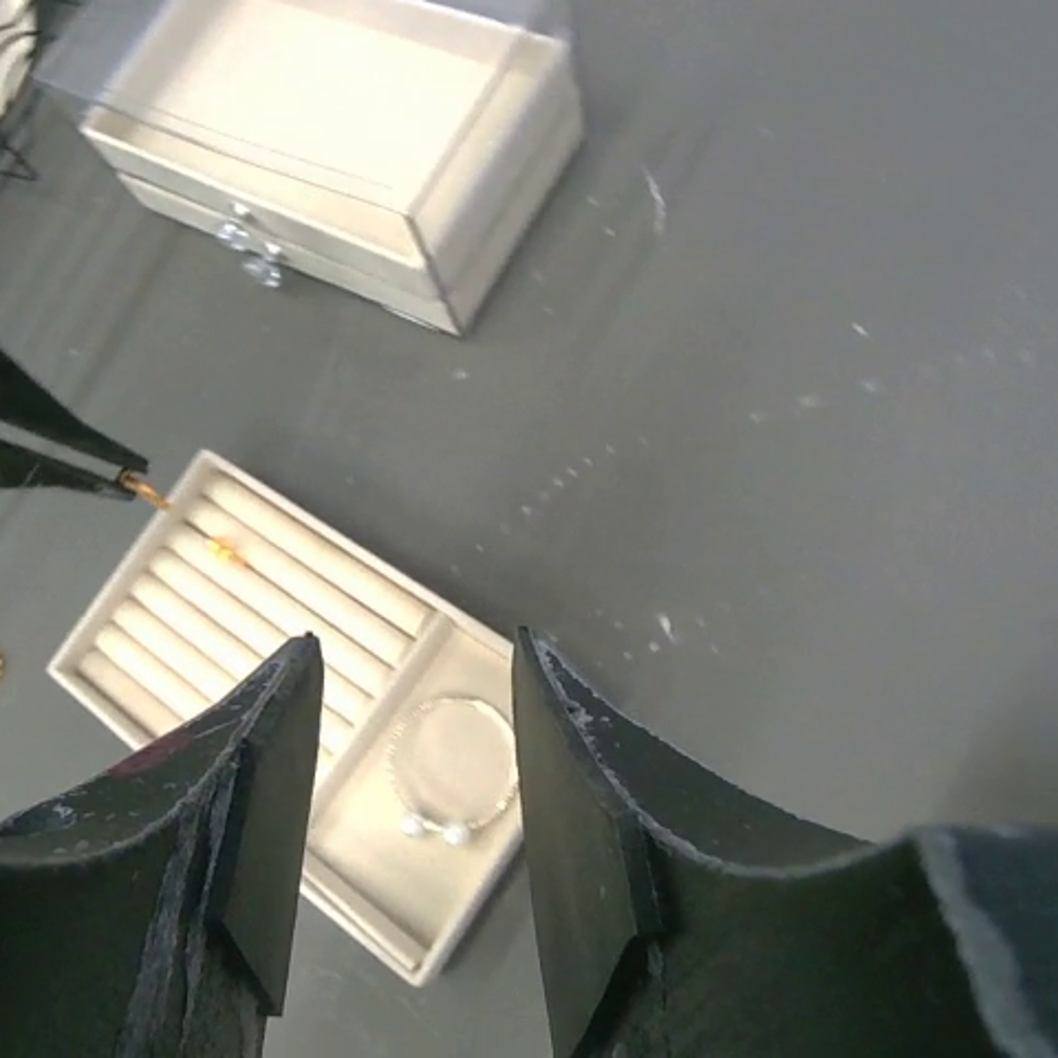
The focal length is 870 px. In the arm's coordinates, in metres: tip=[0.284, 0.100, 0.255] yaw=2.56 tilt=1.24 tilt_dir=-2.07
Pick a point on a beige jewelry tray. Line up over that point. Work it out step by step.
Beige jewelry tray: pixel (234, 571)
Where the gripper would land: (553, 773)
Error right in the picture ≈ -0.149 m
Error up in the picture ≈ 0.095 m
Picture right, in the arm's axes = (cos(yaw), sin(yaw)) = (cos(2.56), sin(2.56)) = (-0.836, 0.549)
Picture up, in the arm's axes = (-sin(yaw), cos(yaw)) = (-0.549, -0.836)
Move = error right · picture right + error up · picture up = -0.149 · (-0.836, 0.549) + 0.095 · (-0.549, -0.836) = (0.072, -0.161) m
Goal = tip + move = (0.284, 0.100) + (0.072, -0.161) = (0.356, -0.061) m
Length of the move = √(0.072² + (-0.161)²) = 0.176 m
Already lined up (within 0.02 m)? 0.176 ≥ 0.02, so no
